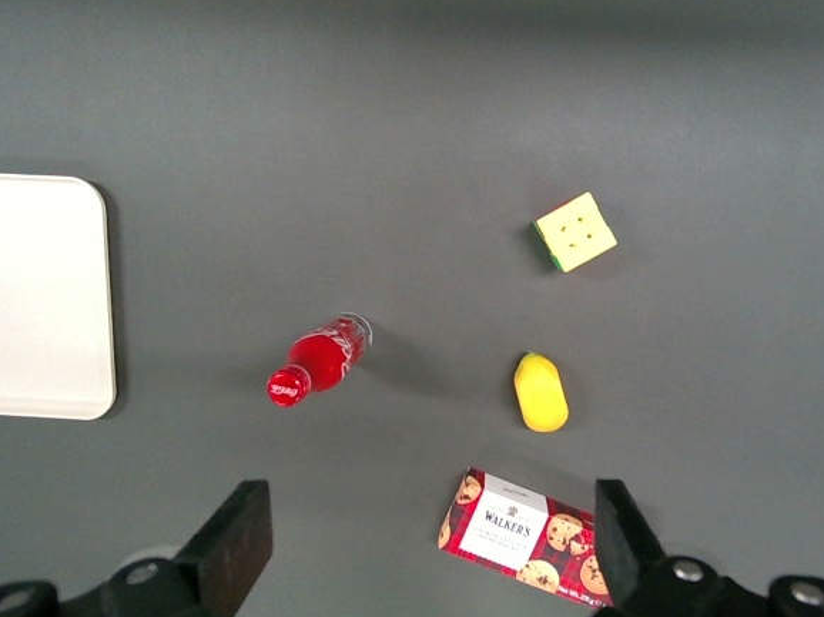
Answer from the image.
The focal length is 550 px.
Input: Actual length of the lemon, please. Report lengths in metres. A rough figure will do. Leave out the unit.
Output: 0.08
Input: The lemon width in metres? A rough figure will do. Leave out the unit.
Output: 0.05
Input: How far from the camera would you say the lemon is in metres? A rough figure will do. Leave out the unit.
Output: 0.55
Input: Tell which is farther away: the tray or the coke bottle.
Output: tray
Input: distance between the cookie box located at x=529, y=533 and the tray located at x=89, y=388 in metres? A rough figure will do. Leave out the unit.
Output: 0.51
